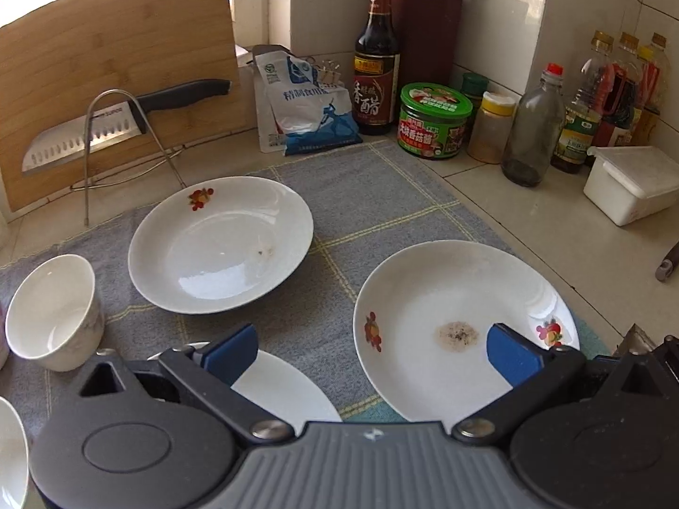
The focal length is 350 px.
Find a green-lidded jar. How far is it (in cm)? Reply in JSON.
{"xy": [436, 111], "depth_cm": 43.8}
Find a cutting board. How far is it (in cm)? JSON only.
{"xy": [147, 31], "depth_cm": 31.1}
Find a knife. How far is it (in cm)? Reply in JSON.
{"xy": [119, 122], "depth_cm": 32.4}
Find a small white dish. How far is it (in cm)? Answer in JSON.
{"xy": [224, 242], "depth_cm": 33.6}
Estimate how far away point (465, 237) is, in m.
0.374
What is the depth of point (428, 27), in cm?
45.8
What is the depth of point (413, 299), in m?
0.299
